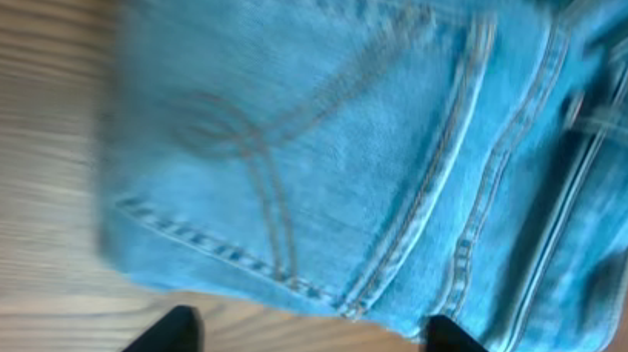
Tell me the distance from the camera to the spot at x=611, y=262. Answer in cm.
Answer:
approximately 22 centimetres
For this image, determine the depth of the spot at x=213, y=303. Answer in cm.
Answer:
approximately 30 centimetres
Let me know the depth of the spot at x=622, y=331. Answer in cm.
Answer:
approximately 45 centimetres
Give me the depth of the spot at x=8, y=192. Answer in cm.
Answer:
approximately 24 centimetres
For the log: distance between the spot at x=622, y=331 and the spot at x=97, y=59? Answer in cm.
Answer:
approximately 48 centimetres
